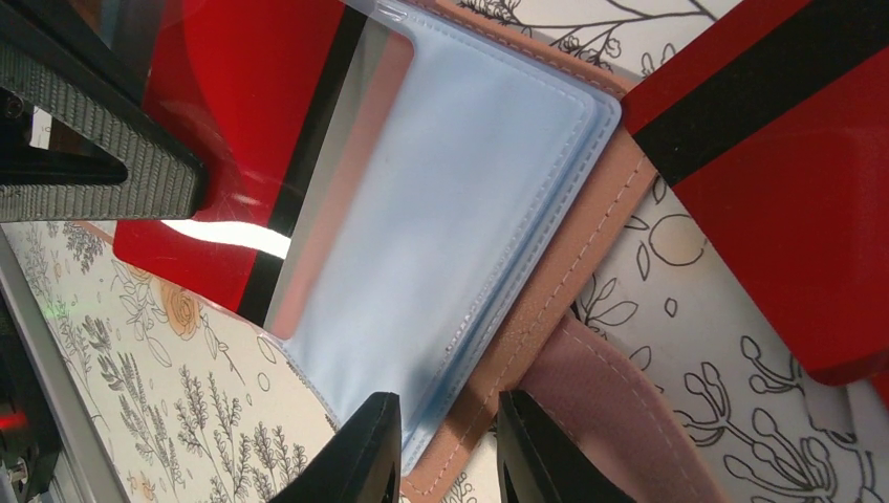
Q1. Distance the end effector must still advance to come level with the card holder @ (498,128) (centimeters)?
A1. 1.6

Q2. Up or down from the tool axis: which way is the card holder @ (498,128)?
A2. up

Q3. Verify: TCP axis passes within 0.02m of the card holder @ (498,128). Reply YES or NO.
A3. NO

